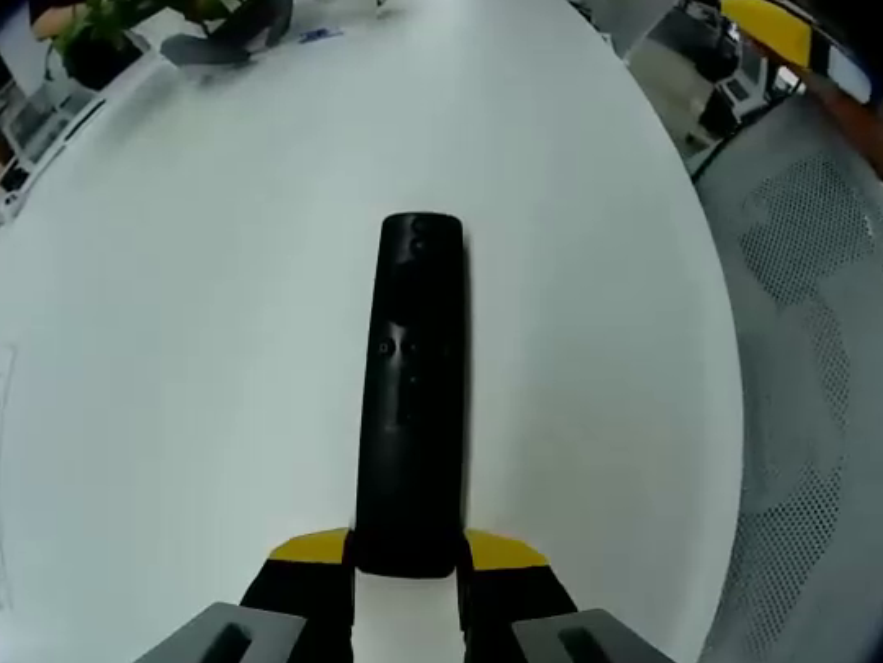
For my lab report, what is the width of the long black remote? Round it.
4 cm.
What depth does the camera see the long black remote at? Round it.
12 cm.
